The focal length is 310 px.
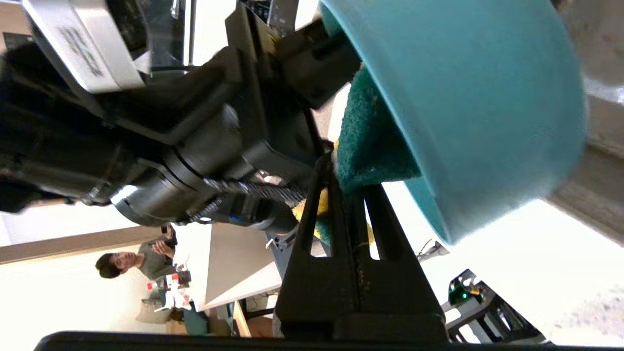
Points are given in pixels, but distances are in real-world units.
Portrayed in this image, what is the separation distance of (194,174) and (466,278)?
40.05 inches

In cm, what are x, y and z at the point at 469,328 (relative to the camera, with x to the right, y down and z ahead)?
(44.8, 43.0, 88.3)

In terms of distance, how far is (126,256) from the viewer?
268.4 centimetres

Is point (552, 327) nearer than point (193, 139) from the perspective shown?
No

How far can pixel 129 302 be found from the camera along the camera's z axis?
10.756 ft

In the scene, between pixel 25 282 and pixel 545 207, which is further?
pixel 25 282

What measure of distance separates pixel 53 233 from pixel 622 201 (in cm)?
408.1

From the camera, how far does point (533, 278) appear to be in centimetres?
25.7

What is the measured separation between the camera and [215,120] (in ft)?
0.539

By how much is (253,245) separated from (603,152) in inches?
62.63

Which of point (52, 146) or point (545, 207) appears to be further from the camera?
point (545, 207)

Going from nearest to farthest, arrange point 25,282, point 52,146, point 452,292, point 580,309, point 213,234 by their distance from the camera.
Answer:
point 52,146
point 580,309
point 452,292
point 213,234
point 25,282

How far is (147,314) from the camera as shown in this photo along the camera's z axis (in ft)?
11.173

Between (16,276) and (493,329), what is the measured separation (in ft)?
12.022

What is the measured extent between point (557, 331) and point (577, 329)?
0.015m

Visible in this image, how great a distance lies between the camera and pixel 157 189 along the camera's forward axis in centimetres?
19.6

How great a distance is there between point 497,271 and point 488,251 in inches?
0.73

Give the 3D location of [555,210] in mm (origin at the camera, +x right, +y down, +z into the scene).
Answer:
(187, 25, 236)

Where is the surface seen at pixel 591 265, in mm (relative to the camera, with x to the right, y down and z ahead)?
(202, 63, 223)

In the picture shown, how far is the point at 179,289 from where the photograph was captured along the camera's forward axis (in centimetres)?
158.5

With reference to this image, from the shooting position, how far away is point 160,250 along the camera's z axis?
100.29 inches

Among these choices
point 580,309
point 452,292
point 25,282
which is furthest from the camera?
point 25,282

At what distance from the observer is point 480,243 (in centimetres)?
29.2
